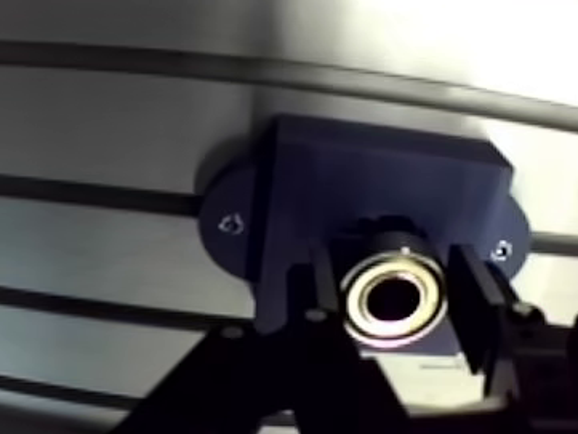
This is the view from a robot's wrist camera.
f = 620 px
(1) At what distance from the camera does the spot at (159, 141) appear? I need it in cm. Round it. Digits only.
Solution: 20
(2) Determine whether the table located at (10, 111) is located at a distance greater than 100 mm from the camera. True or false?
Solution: true
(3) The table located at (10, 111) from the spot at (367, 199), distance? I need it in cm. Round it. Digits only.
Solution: 13
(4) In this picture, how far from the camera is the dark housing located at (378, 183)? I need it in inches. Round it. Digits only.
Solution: 7
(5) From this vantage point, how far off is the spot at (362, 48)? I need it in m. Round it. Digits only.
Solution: 0.19
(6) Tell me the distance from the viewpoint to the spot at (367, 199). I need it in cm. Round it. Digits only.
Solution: 19
